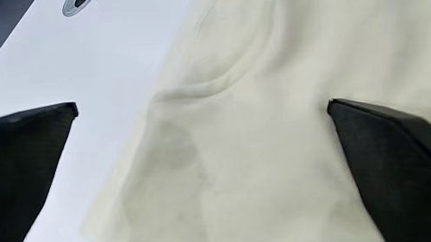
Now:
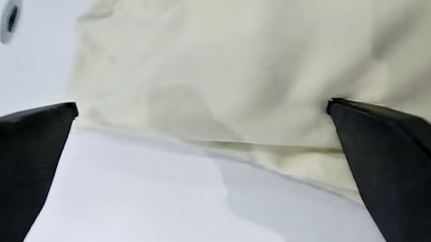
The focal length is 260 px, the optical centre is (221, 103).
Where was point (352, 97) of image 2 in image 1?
moved
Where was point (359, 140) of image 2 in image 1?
on the gripper
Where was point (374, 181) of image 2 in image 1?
on the gripper
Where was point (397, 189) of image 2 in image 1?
on the gripper
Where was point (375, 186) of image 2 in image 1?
on the gripper
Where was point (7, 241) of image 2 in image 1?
on the gripper
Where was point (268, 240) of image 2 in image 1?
out of view
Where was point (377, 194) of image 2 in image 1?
on the gripper
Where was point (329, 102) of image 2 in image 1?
on the gripper
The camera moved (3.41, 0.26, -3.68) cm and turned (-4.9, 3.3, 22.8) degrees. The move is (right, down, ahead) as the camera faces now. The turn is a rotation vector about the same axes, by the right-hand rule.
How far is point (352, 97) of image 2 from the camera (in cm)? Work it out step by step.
In image 1: it moved, so can't triangulate
Depth ≈ 8.8 cm
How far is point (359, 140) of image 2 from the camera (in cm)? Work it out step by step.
In image 1: it moves with the camera, so can't triangulate
Depth ≈ 7.8 cm
